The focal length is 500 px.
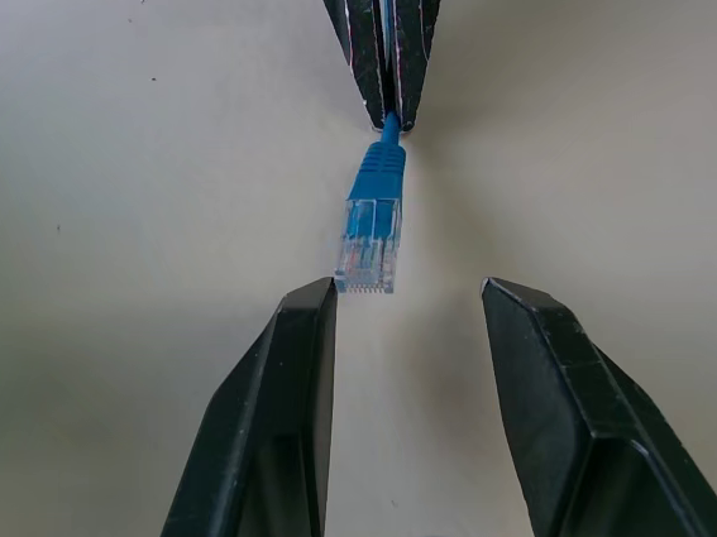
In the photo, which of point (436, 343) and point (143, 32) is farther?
point (143, 32)

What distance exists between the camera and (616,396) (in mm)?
64

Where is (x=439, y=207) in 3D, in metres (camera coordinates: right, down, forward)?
(0.018, -0.014, 0.114)

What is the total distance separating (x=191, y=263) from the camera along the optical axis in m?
0.120

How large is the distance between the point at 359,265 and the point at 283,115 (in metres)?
0.063

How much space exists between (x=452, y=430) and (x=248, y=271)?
0.189ft

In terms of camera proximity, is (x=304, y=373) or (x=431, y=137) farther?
(x=431, y=137)

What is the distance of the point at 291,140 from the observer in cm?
12.9

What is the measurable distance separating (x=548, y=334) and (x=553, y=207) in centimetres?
3.9

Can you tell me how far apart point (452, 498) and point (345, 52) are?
0.098 meters

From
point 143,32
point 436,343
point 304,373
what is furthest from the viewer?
point 143,32

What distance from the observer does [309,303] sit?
0.094 meters

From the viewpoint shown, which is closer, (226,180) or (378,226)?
(378,226)

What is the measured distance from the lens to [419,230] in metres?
0.112

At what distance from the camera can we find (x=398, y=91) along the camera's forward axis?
116 millimetres

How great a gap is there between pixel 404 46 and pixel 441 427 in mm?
83

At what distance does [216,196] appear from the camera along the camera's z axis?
0.127 m

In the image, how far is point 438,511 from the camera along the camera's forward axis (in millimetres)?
82

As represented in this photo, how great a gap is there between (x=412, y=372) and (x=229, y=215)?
60mm

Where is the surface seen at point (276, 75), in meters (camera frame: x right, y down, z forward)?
(-0.022, -0.053, 0.137)

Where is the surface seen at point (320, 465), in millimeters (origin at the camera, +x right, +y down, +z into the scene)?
(-5, 29, 73)

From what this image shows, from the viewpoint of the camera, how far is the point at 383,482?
0.088m

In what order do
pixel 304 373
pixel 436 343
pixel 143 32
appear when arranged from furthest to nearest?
pixel 143 32, pixel 436 343, pixel 304 373
